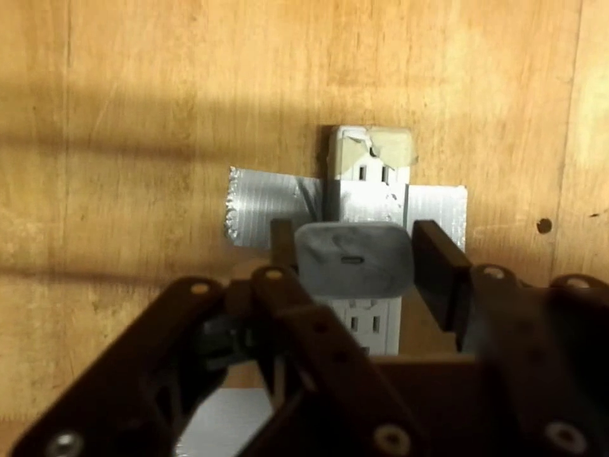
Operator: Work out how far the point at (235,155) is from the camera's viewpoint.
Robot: 281 mm.
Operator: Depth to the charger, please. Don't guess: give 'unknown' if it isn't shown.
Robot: 162 mm.
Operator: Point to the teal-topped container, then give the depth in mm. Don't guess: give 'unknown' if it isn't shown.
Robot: unknown
